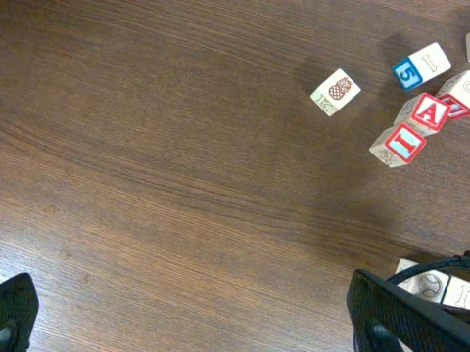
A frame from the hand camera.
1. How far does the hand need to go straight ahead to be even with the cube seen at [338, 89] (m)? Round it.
0.25 m
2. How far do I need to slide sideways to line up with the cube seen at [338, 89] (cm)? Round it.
Right: 14 cm
